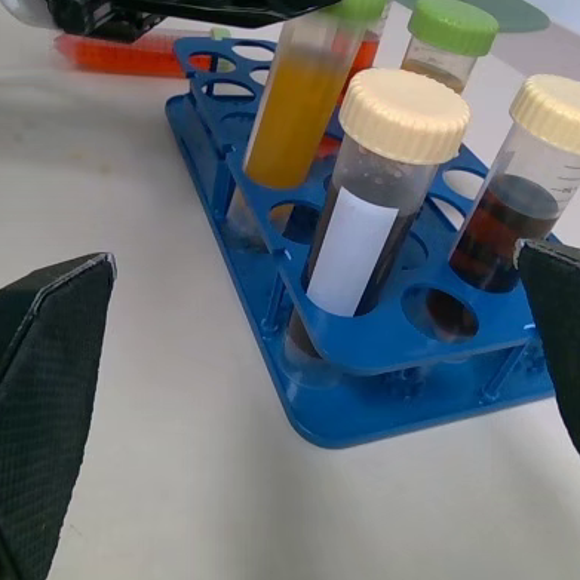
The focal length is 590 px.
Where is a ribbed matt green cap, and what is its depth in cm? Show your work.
Position in the image: (447, 22)
Endpoints: (414, 11), (492, 39)
Span in pixels = sqrt((492 - 414)^2 + (39 - 11)^2) = 83 px
Real span: about 3.2 cm
Distance from the camera = focal length * real span / span in pixels = 590 * 3.2 / 83 = 22.7 cm
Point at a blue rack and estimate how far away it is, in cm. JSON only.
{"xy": [355, 404], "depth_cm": 21.0}
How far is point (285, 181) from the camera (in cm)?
23.8
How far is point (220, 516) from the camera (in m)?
0.173
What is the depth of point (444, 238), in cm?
23.5
